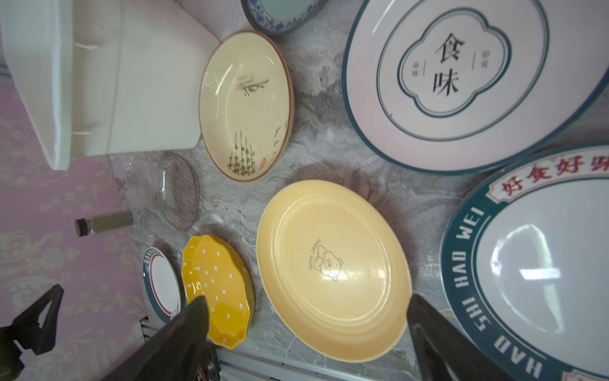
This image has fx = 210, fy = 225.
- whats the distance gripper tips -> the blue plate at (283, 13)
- Approximately 0.302 meters.
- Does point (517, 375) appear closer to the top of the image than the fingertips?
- No.
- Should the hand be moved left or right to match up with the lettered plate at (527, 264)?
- For the lettered plate at (527, 264), it's right.
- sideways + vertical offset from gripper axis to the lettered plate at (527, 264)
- It's 0.178 meters right and 0.041 meters down in the gripper's frame.
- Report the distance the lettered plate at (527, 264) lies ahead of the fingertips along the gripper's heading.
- Around 0.063 meters forward.
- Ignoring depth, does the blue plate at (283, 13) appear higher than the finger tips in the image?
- Yes.
